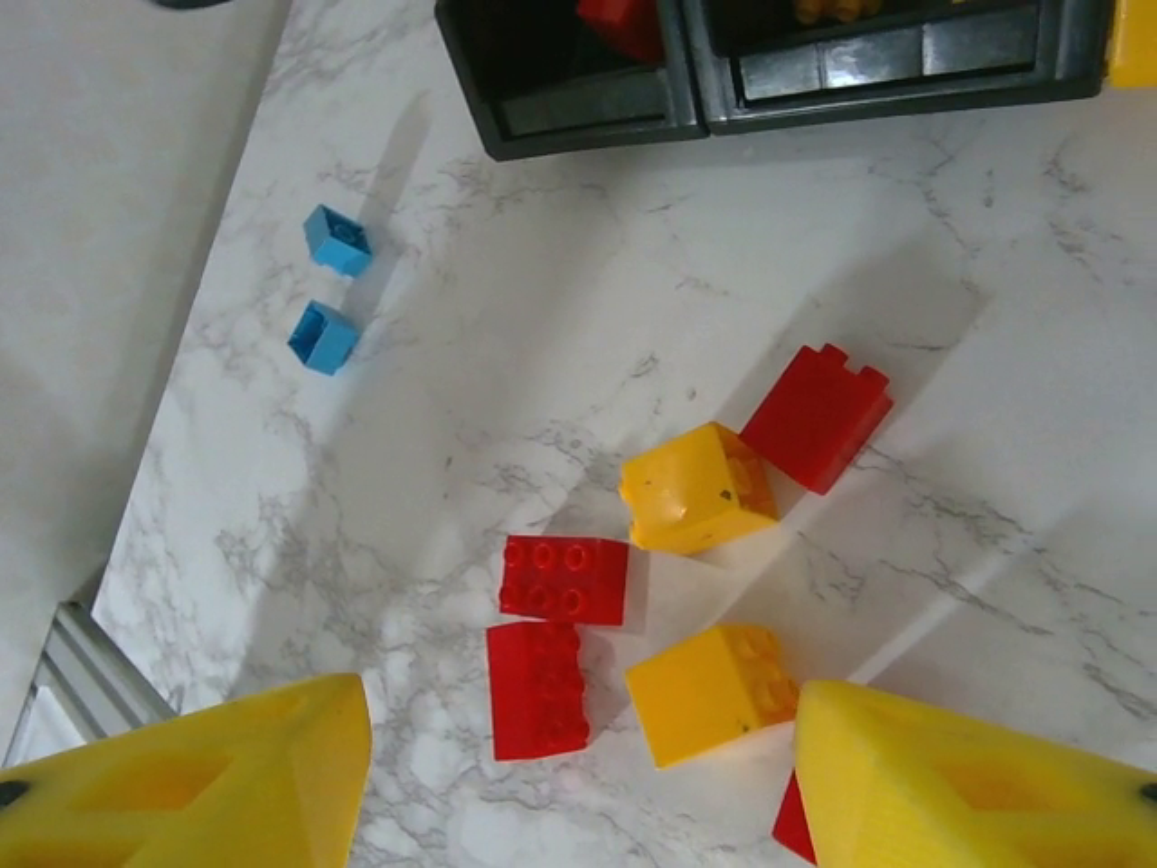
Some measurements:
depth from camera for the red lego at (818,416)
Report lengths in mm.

about 227mm

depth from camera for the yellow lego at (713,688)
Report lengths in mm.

about 212mm

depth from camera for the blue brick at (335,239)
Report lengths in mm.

about 416mm

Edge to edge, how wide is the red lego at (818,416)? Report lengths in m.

about 0.033m

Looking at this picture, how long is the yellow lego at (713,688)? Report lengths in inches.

about 1.8in

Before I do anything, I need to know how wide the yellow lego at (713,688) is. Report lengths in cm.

about 3.1cm

